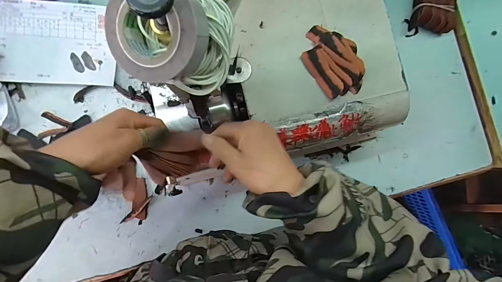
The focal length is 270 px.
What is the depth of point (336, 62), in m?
0.357
